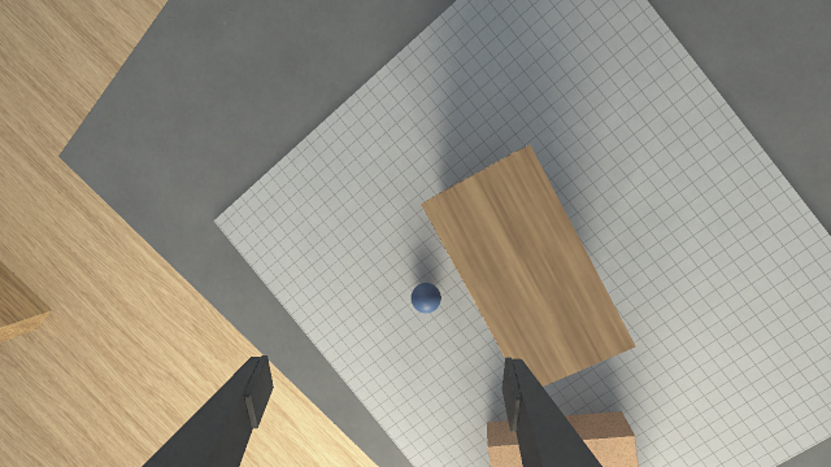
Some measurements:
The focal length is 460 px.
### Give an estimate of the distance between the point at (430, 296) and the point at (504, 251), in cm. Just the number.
12

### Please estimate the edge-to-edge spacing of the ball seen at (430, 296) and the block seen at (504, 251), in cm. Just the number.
4

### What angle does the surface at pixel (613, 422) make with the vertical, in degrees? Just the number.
0

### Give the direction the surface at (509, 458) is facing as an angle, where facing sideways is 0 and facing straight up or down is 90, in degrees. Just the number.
90

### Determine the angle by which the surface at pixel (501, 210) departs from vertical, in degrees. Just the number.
90

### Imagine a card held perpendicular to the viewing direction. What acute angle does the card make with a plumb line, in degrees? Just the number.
78

